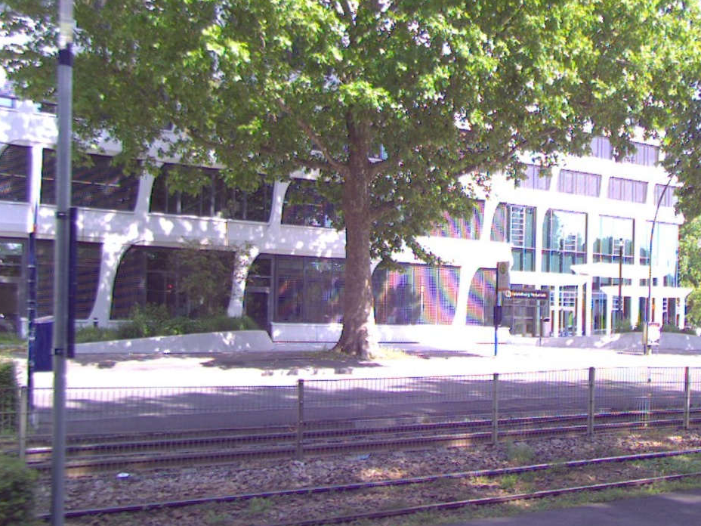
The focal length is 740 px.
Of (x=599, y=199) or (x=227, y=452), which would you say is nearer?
(x=227, y=452)

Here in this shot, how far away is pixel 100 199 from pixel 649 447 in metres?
28.7

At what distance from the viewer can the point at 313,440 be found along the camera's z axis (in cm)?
894

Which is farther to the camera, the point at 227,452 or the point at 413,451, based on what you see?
the point at 227,452

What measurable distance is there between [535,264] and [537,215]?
13.9ft

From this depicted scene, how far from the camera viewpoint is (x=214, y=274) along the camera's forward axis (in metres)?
28.5

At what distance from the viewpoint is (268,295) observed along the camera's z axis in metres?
35.6

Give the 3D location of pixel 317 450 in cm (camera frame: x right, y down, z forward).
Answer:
(-39, 216, 893)

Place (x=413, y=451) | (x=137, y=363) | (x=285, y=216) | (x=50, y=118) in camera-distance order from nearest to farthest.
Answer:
(x=50, y=118) → (x=413, y=451) → (x=137, y=363) → (x=285, y=216)

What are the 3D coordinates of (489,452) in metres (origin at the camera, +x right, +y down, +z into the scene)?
(1.55, 2.04, 8.11)

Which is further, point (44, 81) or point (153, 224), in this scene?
point (153, 224)

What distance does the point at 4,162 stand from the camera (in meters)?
31.9

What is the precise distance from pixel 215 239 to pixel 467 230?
43.9 ft

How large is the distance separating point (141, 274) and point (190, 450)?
2619 cm

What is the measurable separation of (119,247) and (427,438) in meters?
26.2

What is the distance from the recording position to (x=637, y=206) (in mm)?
68816

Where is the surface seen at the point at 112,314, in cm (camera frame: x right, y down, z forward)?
(-983, 217, 3276)

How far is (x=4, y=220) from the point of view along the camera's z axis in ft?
103

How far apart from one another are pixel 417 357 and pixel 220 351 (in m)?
6.07

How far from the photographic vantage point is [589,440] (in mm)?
8663

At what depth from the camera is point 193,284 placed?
2944cm

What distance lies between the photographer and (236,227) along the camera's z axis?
3495 cm

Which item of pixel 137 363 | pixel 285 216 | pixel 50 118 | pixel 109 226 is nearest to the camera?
pixel 50 118
